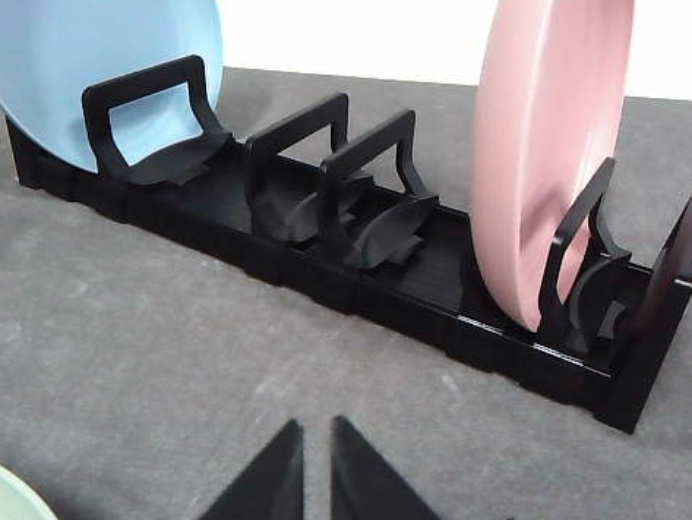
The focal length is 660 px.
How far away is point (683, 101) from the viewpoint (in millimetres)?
696

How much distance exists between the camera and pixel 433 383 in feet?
1.015

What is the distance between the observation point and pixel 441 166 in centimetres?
52.3

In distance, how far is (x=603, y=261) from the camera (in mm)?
363

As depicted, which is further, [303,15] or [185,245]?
[303,15]

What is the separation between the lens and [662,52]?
2.186 ft

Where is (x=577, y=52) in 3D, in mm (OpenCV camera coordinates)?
(122, -109, 361)

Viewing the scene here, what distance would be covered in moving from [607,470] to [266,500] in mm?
224

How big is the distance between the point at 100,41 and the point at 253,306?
22.3cm

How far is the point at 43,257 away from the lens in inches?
14.57

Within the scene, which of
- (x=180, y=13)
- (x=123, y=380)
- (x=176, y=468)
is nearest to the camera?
(x=176, y=468)

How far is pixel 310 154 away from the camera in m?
0.524

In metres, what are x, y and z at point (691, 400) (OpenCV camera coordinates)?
(0.160, 0.065, 0.314)

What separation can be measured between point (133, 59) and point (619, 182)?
1.209 feet

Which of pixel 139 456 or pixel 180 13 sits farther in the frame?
pixel 180 13

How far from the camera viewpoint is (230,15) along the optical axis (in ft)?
2.240

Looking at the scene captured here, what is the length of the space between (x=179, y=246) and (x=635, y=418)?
0.257m

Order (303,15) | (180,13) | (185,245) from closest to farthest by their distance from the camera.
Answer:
(185,245) < (180,13) < (303,15)

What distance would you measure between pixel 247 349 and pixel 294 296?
5.1cm

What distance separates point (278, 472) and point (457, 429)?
198 mm

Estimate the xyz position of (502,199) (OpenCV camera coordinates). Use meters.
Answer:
(0.056, -0.021, 0.242)

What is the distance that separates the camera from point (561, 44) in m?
0.342

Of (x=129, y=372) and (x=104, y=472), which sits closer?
(x=104, y=472)
